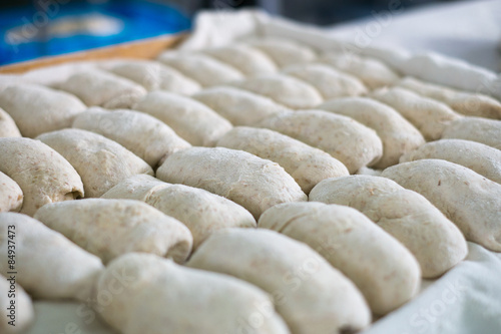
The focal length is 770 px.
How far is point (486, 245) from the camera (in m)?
0.599
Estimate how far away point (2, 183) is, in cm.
60.1
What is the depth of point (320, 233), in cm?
54.4
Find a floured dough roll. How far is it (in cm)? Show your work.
Position in the image: (351, 250)
Edges: (275, 206), (417, 292)
Size in pixels = √((417 - 275)² + (292 - 206)²) = 166 px
Physical size ≈ 11.5 cm
Distance = focal length · physical size / size in pixels = 770 · 11.5 / 166 = 53.3 cm
